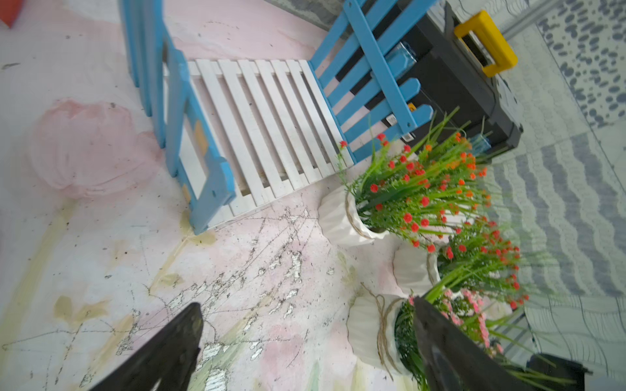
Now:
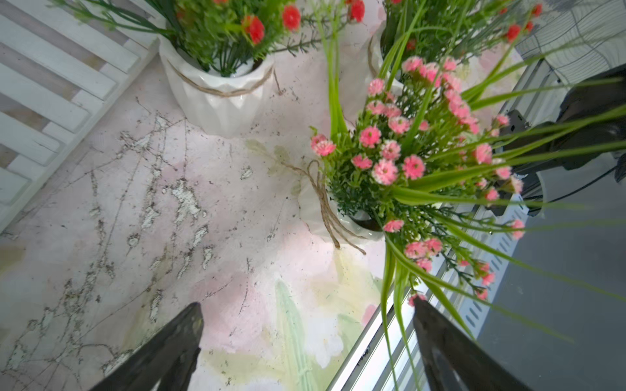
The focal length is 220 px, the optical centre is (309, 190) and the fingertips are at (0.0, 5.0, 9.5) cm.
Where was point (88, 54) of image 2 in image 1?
[300, 166]
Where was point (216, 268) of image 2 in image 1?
[289, 323]
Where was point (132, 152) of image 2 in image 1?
[286, 220]
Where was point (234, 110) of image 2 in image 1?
[355, 240]
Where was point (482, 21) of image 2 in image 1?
[497, 282]
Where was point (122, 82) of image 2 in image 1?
[304, 186]
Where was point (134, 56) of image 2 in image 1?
[317, 178]
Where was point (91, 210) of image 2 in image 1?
[253, 239]
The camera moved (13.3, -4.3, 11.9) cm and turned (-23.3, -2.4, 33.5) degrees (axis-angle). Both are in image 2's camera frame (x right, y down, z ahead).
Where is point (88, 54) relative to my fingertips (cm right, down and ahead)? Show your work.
Same point in image 1: (300, 166)
Lens distortion: small
Without the rotation = (300, 166) rotated by (23.3, 2.4, -33.5) degrees = (267, 79)
Parallax in x = 267 - 88 = 179 px
Pixels from centre = 267 - 309 = -42 px
Depth = (focal length * move right - pixels from centre * move ahead) / parallax = (220 * 13.3 - (-42) * 11.9) / 179 = (2926 - (-499.8)) / 179 = 3425.8 / 179 = 19.1 cm
Right of the camera: about -19.3 cm
Down from the camera: about -11.1 cm
From the fingertips = (right, down, depth) - fingertips = (-19.3, -11.1, 19.1) - (0.0, 5.0, 9.5) = (-19.3, -16.1, 9.6) cm
If I closed now, would that point be between the fingertips? no
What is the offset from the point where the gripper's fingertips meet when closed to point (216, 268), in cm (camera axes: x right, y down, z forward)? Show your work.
Same point in image 1: (289, 323)
Lens distortion: small
Without the rotation = (289, 323) rotated by (23.3, 2.4, -33.5) degrees = (343, 213)
Parallax in x = 343 - 216 = 127 px
Pixels from centre = 343 - 309 = 34 px
Depth = (focal length * move right - pixels from centre * move ahead) / parallax = (220 * 13.3 - 34 * 11.9) / 127 = (2926 - 404.6) / 127 = 2521.4 / 127 = 19.9 cm
Right of the camera: about -8.3 cm
Down from the camera: about 6.6 cm
From the fingertips = (right, down, depth) - fingertips = (-8.3, 6.6, 19.9) - (0.0, 5.0, 9.5) = (-8.3, 1.6, 10.4) cm
If I closed now, would that point be between the fingertips? no
